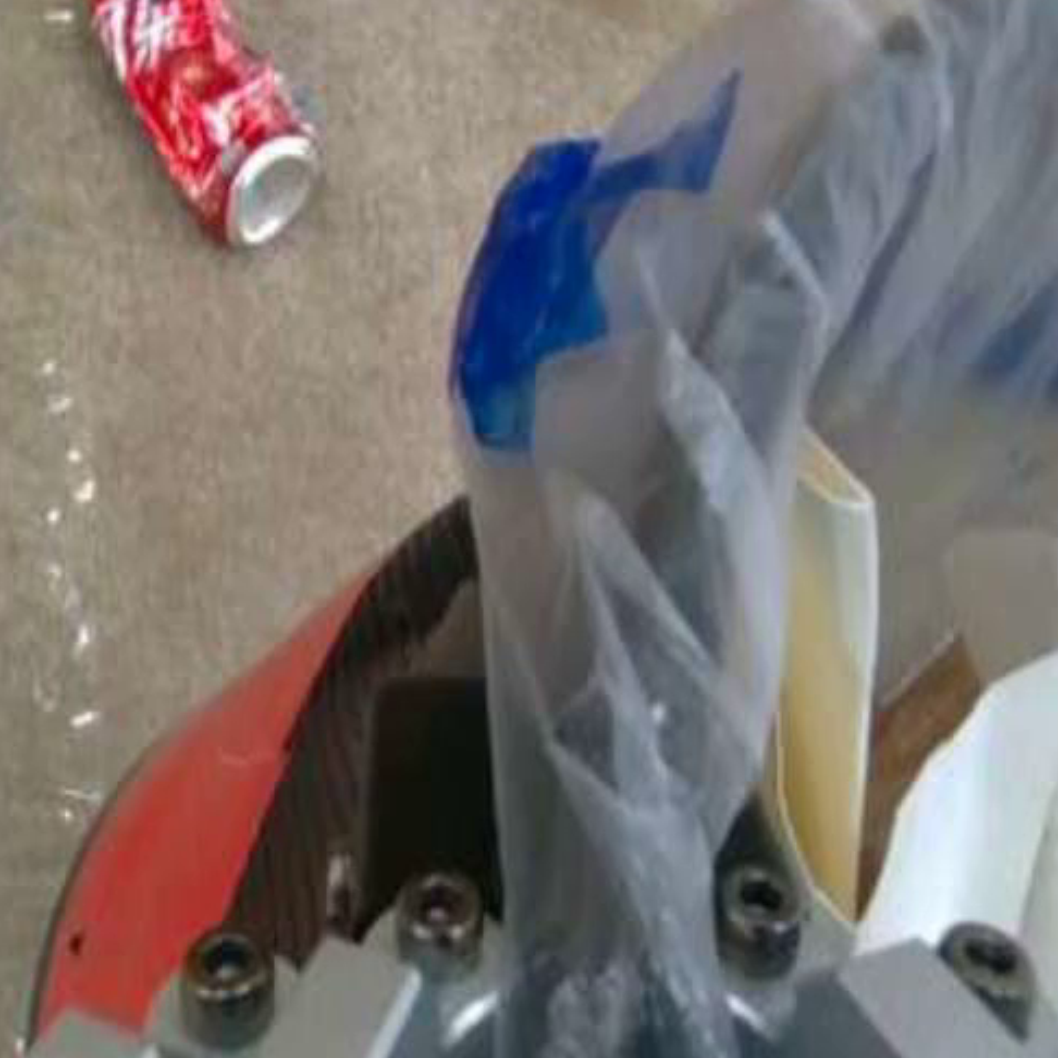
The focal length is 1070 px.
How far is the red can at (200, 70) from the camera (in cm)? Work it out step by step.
True span ≈ 6.1 cm
Endpoints: (133, 112), (245, 44)
Span in pixels = √((245 − 133)² + (112 − 44)²) = 131 px
Depth = focal length × true span ÷ span in pixels = 1070 × 6.1 ÷ 131 = 49.8 cm
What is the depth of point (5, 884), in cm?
41.8
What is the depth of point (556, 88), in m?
0.679
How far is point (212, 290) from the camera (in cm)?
53.3
